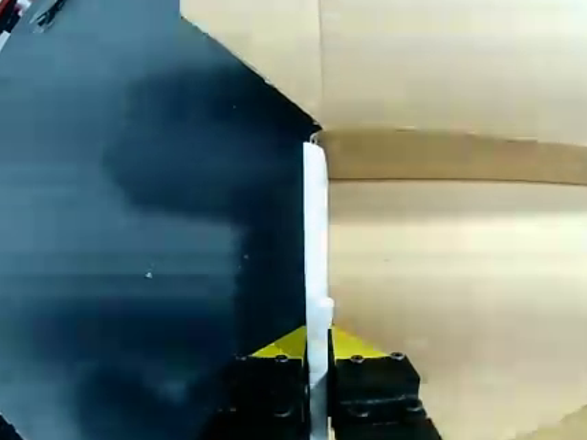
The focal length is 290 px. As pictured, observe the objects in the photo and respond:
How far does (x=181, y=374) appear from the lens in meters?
0.111

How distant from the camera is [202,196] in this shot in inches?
4.77

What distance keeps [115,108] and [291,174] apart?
116mm

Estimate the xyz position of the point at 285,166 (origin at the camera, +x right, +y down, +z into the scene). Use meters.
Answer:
(-0.003, -0.022, 0.119)

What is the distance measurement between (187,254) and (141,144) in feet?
0.206

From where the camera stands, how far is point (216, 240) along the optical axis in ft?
0.386

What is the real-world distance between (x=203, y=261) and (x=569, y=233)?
17.3cm

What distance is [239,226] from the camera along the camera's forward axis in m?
0.117

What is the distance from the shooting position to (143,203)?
125 mm

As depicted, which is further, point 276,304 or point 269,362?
point 276,304

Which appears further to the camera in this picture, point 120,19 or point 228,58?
point 120,19

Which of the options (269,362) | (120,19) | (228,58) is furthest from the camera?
(120,19)

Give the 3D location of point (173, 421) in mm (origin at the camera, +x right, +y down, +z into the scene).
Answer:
(-62, 98, 108)

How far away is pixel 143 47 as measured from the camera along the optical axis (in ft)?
0.472

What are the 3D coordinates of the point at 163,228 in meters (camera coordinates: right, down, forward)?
(-0.059, 0.004, 0.122)

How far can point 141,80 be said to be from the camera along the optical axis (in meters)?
0.138

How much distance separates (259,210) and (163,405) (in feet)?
0.351

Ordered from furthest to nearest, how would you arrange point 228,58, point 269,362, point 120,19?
point 120,19 > point 228,58 > point 269,362

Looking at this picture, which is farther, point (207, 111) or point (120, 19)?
point (120, 19)

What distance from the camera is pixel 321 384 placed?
8.5 cm

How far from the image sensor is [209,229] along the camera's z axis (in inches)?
4.67

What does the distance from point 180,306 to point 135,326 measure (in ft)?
0.099
